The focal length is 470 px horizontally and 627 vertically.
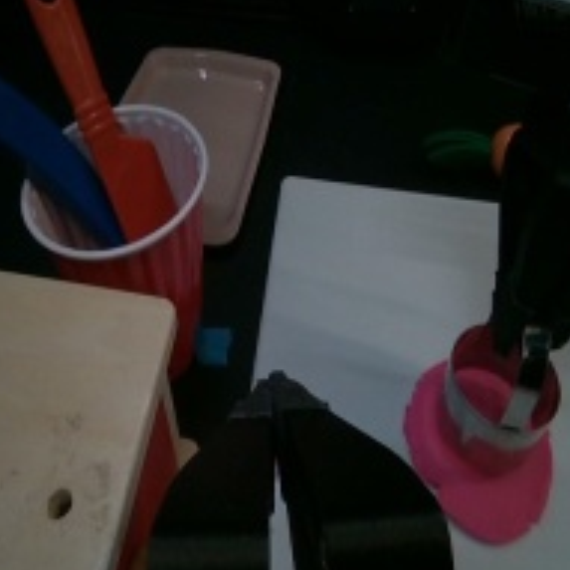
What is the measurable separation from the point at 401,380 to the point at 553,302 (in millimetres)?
119

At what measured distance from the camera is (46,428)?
163mm

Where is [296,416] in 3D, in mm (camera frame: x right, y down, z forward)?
(3, 24, 111)

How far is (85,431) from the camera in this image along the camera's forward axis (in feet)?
0.536

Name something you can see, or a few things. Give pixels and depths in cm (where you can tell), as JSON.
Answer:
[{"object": "orange toy", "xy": [487, 144], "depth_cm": 39.9}, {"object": "blue toy knife", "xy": [1, 126], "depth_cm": 21.1}, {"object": "red cup", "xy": [168, 287]}, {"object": "flat pink tray", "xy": [204, 105], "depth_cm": 46.0}, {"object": "red toy knife", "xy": [64, 49], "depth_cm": 23.9}]

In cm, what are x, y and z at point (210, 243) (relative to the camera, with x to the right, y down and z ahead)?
(-5.7, -2.4, 35.6)

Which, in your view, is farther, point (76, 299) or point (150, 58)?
point (150, 58)

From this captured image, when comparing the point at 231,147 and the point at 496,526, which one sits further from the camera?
the point at 231,147

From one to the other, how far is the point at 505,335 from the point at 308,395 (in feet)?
0.468

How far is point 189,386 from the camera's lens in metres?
0.298

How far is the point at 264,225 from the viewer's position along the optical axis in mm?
378

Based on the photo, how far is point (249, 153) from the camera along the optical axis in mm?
421

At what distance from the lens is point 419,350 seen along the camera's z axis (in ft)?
1.050

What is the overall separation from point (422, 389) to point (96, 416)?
201 millimetres

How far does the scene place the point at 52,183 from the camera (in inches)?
9.25

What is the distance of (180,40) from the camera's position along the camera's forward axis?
524mm

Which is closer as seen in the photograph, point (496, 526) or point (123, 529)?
point (123, 529)

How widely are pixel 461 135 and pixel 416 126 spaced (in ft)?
0.188
